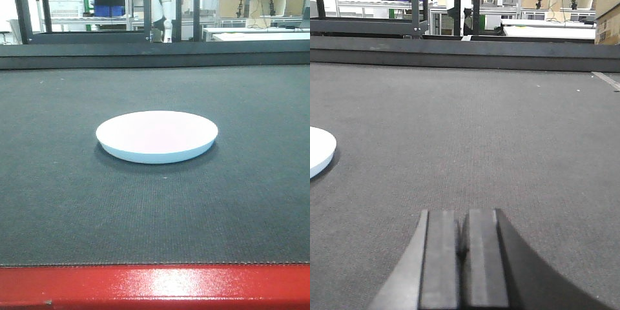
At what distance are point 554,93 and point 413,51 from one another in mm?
486

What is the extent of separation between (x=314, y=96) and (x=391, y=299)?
73.4 cm

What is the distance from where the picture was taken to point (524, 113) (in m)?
0.65

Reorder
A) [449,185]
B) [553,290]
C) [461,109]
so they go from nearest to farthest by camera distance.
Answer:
1. [553,290]
2. [449,185]
3. [461,109]

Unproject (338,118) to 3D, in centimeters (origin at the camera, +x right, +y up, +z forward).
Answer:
(-23.7, 6.9, 59.6)

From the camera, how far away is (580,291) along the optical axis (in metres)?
0.08

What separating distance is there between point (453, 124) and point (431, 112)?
0.260ft

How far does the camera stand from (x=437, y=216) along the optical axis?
0.11 meters

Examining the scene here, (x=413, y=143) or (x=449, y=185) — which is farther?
(x=413, y=143)

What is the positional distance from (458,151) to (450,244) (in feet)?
1.30

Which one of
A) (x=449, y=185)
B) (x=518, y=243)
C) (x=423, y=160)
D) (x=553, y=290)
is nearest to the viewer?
(x=553, y=290)

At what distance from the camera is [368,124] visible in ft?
1.90

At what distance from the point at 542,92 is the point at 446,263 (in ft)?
2.46

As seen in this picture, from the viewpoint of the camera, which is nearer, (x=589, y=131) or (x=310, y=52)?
(x=589, y=131)

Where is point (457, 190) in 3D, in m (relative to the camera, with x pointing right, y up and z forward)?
(-0.009, -0.043, 0.393)

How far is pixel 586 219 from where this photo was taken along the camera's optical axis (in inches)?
13.79

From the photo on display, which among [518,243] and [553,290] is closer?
[553,290]

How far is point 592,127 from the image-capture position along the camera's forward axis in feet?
1.94

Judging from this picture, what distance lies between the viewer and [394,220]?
13.21 inches

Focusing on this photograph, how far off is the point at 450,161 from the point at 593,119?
0.33 m

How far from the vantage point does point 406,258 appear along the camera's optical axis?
9.1 cm

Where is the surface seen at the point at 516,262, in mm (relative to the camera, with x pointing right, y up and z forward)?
(14, -28, 86)

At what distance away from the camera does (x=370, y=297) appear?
0.863ft
